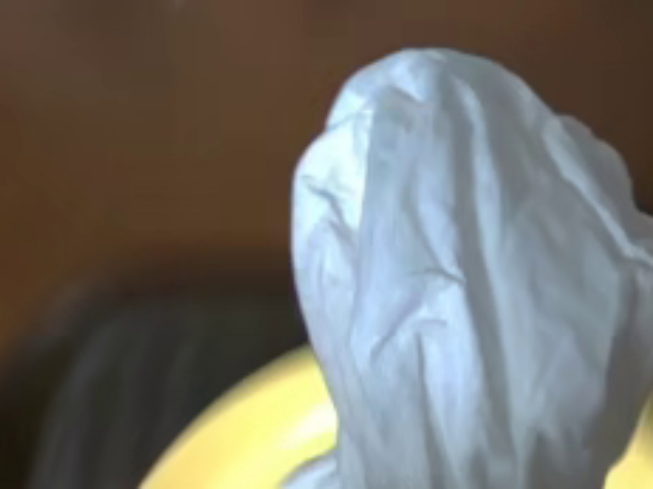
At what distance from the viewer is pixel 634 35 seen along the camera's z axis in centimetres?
28.8

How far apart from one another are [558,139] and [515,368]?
29 mm

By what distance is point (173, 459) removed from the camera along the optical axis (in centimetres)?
26.4

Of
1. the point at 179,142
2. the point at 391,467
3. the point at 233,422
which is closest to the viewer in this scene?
the point at 391,467

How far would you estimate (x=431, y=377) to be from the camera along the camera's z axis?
0.098 metres

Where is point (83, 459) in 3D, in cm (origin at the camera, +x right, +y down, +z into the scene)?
(-7.4, 6.8, 30.0)

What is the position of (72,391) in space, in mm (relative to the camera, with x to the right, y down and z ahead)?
(-80, 48, 309)

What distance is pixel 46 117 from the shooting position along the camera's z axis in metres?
0.357

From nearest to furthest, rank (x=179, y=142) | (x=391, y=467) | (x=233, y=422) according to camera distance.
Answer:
(x=391, y=467) → (x=233, y=422) → (x=179, y=142)

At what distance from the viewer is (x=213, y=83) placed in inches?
13.26

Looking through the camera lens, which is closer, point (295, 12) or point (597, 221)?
point (597, 221)

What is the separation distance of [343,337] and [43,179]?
0.263m

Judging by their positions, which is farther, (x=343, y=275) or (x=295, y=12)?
(x=295, y=12)

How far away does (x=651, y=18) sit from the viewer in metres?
0.288

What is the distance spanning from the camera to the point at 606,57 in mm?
289

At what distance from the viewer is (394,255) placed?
0.102m

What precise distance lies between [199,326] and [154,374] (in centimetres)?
2.1

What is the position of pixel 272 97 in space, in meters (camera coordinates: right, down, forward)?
(-0.017, -0.050, 0.326)

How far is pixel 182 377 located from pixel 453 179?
0.683 feet

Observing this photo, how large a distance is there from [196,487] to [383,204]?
18.1 centimetres

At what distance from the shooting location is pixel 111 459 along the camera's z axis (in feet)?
0.972

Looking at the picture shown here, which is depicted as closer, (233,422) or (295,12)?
(233,422)
